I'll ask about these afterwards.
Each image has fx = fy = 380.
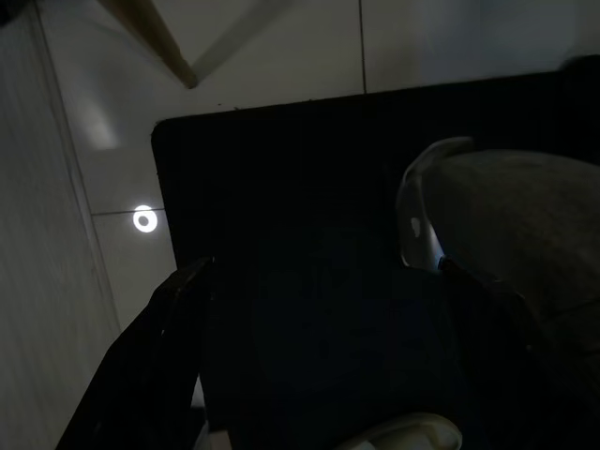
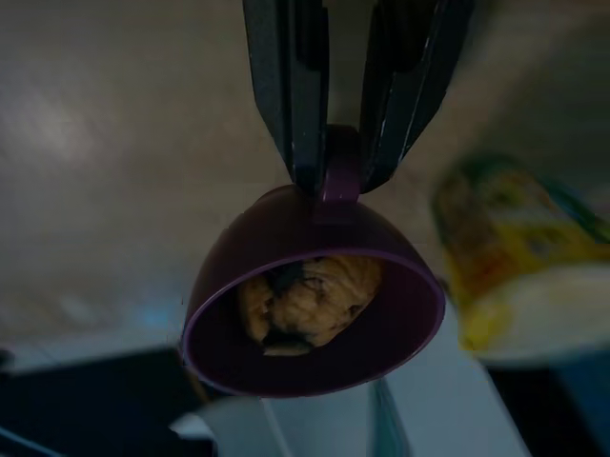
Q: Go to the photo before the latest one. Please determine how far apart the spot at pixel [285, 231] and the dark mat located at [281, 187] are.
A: Somewhere around 0.069 m.
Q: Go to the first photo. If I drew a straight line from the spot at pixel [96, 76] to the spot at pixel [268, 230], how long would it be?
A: Somewhere around 0.376 m.
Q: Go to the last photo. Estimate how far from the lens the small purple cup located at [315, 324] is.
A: The camera is 0.161 m from the small purple cup located at [315, 324].
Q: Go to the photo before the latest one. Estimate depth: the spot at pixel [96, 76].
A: Approximately 0.605 m.
